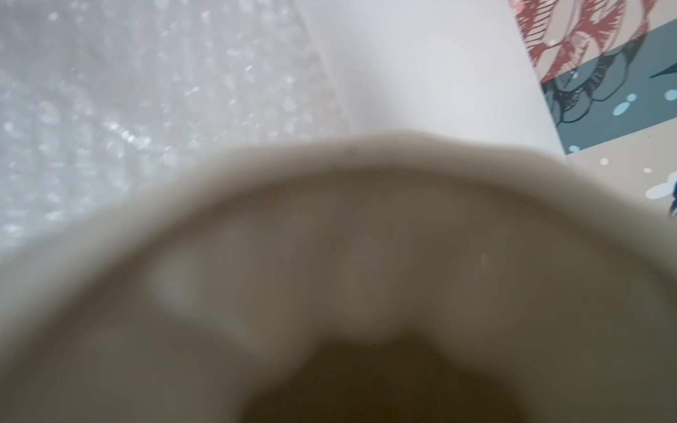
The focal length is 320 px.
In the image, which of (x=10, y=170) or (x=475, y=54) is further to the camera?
(x=475, y=54)

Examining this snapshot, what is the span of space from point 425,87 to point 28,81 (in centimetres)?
20.7

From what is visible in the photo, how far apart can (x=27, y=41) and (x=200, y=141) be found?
0.061 m

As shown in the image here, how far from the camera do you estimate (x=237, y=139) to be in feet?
0.546

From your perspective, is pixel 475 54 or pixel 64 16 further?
pixel 475 54

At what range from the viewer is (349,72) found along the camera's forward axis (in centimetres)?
20.4

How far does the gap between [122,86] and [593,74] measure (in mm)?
409

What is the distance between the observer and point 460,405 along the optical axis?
0.359ft

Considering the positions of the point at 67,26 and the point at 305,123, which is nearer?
the point at 67,26

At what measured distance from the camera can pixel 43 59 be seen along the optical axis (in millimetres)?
137

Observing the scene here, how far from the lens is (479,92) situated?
0.879 feet

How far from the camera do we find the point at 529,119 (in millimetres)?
304

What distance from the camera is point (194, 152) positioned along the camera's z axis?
0.156 metres

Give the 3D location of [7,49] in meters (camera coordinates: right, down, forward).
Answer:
(-0.115, -0.053, 0.133)

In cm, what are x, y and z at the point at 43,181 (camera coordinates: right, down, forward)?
(-10.5, -0.9, 13.2)

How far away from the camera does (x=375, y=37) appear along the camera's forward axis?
217 millimetres

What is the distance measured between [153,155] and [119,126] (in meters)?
0.015
